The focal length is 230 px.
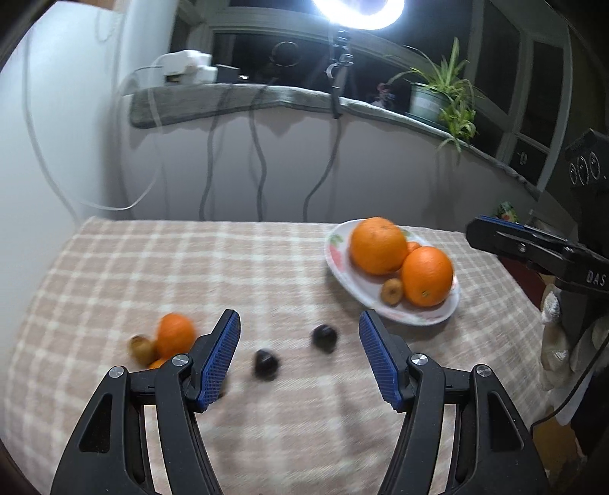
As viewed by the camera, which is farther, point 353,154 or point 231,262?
point 353,154

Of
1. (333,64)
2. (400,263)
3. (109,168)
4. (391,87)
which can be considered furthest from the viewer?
(391,87)

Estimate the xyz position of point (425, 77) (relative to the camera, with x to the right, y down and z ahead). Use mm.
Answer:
(340, -477, 430)

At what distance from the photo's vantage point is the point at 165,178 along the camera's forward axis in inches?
16.89

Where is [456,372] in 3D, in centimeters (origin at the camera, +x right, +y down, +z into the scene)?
(6.2, 4.7, 6.8)

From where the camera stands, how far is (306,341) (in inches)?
8.01

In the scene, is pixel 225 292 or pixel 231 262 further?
pixel 231 262

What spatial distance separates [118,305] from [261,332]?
15.5 cm

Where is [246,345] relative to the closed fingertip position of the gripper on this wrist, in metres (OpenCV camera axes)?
(-0.047, 0.045, 0.059)

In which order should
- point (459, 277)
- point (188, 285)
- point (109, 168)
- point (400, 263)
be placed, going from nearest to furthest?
point (188, 285) → point (400, 263) → point (459, 277) → point (109, 168)

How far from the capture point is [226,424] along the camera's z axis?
0.131 metres

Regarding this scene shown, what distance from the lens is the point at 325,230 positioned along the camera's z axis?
13.79 inches

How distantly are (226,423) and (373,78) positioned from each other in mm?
1382

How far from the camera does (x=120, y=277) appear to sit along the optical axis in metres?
0.210

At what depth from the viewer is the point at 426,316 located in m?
0.211

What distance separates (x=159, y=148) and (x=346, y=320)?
468mm

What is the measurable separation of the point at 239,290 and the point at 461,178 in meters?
0.687

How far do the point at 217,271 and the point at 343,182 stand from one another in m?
0.381

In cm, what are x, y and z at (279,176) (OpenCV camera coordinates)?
(-4.5, -16.6, 48.7)

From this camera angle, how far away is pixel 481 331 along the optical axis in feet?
0.755

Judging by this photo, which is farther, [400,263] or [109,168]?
[109,168]

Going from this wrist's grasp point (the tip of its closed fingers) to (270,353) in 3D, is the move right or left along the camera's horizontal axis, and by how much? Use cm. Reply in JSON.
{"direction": "left", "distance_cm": 2.2}

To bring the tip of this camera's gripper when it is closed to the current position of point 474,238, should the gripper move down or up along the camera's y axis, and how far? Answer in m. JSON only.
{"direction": "up", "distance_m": 0.044}

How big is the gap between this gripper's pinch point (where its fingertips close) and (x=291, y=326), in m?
0.090

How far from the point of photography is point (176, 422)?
46 mm

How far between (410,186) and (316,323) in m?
0.498

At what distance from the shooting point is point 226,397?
0.487 feet
